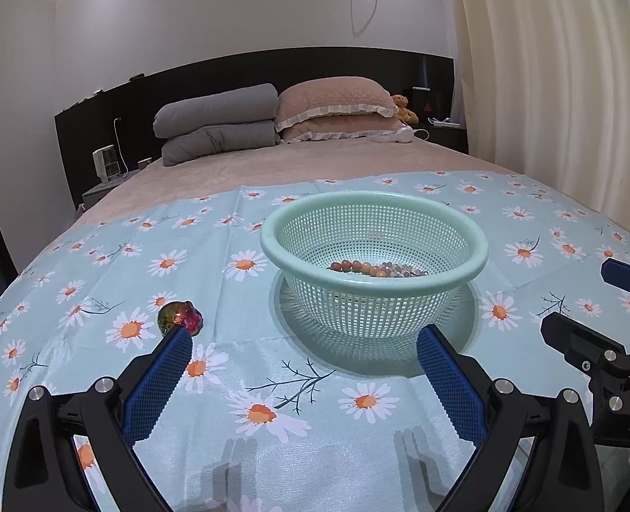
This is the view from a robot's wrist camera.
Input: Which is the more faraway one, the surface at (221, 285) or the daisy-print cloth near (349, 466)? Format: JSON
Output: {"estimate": "surface at (221, 285)"}
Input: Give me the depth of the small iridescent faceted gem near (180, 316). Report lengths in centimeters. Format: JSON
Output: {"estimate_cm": 23.9}
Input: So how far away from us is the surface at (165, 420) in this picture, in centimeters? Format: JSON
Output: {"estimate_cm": 16.0}
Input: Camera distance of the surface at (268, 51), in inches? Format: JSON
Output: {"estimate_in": 53.6}
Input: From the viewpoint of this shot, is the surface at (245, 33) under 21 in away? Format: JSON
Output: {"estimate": false}
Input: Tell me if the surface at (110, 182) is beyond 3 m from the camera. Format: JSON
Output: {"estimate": false}
